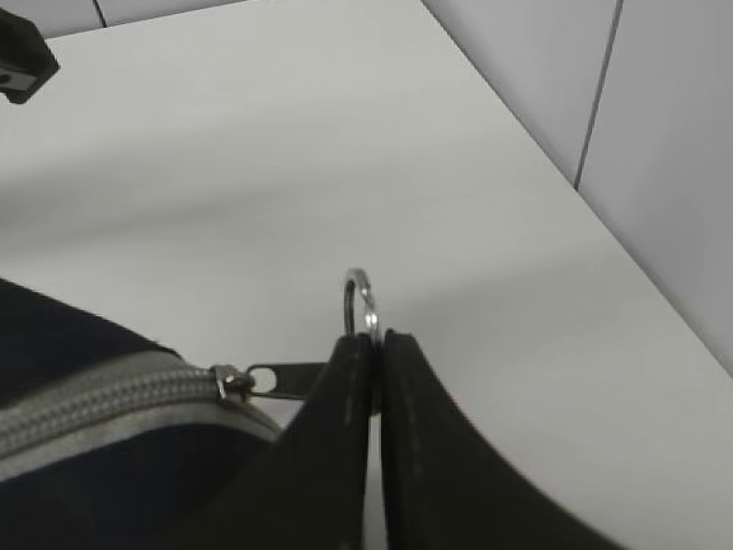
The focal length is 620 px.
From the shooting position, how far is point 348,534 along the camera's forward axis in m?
0.06

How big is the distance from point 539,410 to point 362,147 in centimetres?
27.9

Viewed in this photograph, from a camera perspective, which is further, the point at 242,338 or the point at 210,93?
the point at 210,93

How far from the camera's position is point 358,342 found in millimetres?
113

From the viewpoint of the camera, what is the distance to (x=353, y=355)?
106mm

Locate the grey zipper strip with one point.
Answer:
[88,410]

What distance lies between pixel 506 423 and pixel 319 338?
0.13m

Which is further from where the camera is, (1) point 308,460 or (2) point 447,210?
(2) point 447,210

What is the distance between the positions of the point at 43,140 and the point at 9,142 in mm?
32

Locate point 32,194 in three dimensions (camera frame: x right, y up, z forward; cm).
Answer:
(-28.2, 6.8, 53.5)

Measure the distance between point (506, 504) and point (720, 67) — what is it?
0.35 metres

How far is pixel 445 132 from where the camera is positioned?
1.787 feet

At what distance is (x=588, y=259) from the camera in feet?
1.42

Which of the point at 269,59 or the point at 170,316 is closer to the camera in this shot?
the point at 170,316

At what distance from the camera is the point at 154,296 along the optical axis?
1.444 feet

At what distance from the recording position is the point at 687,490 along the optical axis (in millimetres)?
323

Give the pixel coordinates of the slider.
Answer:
(233, 380)

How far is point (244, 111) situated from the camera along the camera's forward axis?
1.952ft

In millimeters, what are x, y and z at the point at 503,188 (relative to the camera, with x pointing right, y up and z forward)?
(108, 68, 487)
